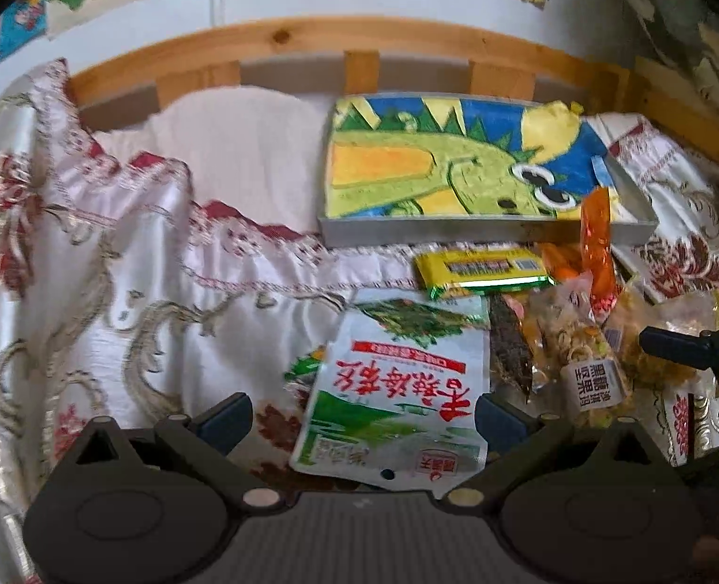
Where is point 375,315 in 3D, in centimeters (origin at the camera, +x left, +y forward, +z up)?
(-1.0, 22.3, -1.5)

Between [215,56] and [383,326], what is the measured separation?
40.5 cm

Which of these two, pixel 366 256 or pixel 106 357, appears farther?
pixel 366 256

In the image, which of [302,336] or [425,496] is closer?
[425,496]

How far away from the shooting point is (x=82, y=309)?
0.17 meters

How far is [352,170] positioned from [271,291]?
0.18 meters

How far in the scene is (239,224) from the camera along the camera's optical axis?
0.30 m

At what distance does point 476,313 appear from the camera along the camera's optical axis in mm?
224

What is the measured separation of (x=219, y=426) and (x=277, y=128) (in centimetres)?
36.6

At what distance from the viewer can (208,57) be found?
34.4cm

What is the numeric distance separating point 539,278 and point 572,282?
0.086 ft

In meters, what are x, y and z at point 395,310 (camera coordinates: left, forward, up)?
(-0.024, 0.229, -0.012)

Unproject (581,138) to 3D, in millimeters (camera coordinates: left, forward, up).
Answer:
(-298, 368, 212)

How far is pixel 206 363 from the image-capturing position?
0.21 meters

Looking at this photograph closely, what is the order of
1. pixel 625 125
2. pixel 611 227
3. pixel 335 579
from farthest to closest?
pixel 625 125
pixel 611 227
pixel 335 579

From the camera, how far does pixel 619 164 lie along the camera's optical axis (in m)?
0.32

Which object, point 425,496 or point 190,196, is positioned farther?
point 190,196

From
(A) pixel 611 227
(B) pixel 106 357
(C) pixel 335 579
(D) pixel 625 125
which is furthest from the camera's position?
(D) pixel 625 125

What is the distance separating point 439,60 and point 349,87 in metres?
0.14

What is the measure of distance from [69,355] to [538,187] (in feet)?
1.42

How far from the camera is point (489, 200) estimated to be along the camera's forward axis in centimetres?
32.5

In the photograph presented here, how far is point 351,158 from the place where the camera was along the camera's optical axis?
1.234 ft

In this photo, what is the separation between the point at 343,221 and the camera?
27.8 cm
